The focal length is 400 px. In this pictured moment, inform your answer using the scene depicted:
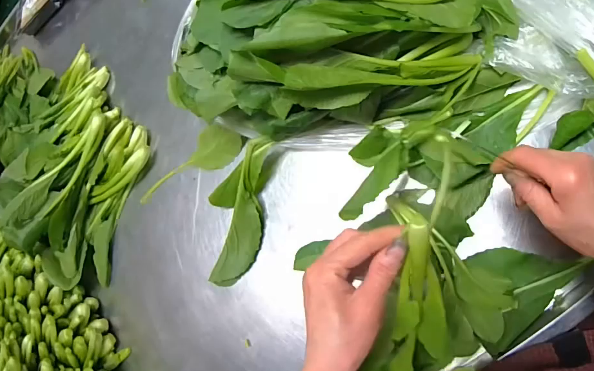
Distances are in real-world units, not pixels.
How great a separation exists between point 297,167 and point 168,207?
196mm

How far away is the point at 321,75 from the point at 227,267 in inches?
10.46

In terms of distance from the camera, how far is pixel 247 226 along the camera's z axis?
473 millimetres

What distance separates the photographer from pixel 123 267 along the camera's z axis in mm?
558

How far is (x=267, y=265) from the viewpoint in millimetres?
476

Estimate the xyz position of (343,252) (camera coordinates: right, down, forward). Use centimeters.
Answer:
(3.1, 4.7, 27.3)

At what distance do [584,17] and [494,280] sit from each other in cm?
30.5

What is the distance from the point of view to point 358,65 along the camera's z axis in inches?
13.90

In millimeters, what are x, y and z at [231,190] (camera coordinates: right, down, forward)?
(-79, 6, 471)

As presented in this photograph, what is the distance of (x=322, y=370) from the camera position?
25.6 cm

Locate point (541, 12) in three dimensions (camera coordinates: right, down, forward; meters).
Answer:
(0.257, -0.192, 0.343)

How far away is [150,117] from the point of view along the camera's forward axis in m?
0.570

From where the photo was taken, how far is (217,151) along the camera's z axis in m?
0.502

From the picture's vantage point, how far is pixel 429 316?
301mm

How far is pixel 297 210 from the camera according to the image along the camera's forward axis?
48.2 cm
